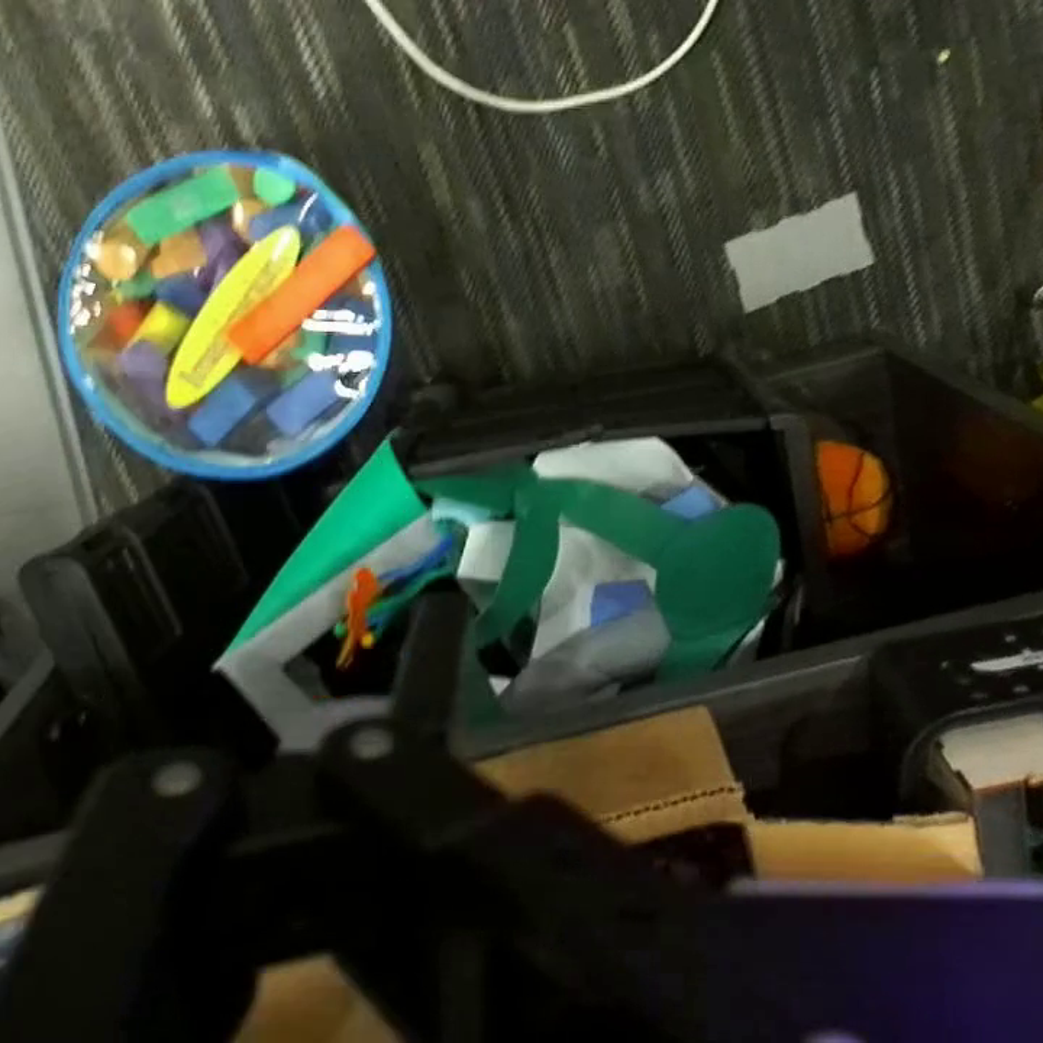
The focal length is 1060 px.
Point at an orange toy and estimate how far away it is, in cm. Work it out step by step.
Pixel: (853, 480)
Opposite edges: (848, 444), (862, 549)
Apparent span = √((862 - 848)² + (549 - 444)²) = 106 px
Actual span ≈ 12.3 cm
Depth = focal length × actual span / apparent span = 1060 × 12.3 / 106 = 123.0 cm
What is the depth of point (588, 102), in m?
1.328
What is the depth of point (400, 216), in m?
1.347
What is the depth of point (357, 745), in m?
0.113
